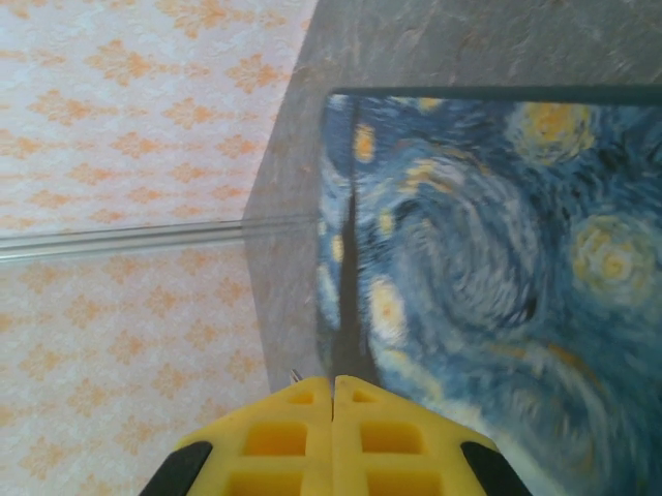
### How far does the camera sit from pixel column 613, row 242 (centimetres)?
about 12.3 centimetres

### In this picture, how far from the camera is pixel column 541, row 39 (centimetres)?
about 15.3 centimetres

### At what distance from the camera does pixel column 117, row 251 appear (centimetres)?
about 72.9 centimetres

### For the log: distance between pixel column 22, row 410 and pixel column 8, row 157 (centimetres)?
about 39.7 centimetres

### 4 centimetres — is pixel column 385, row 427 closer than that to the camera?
no

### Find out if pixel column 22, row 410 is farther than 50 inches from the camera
no

